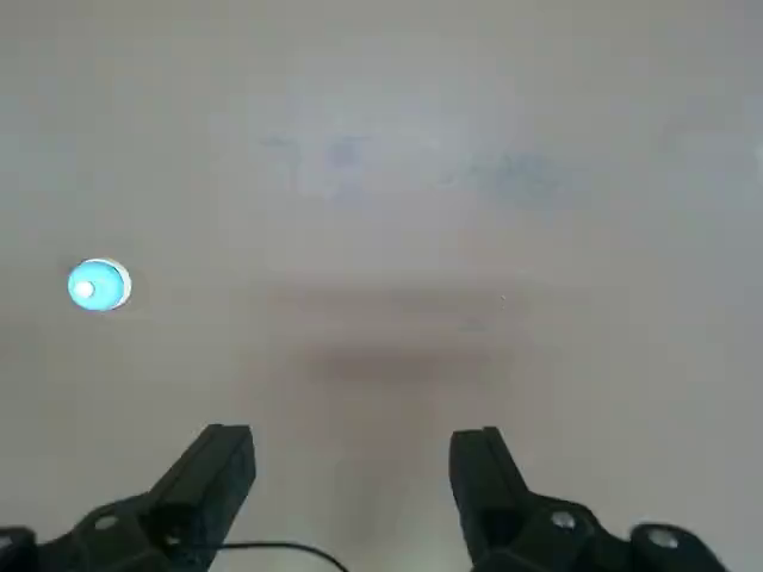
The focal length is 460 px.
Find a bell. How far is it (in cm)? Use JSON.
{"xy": [97, 287], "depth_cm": 53.0}
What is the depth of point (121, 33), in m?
0.511
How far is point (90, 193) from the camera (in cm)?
54.2
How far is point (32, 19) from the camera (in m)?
0.506
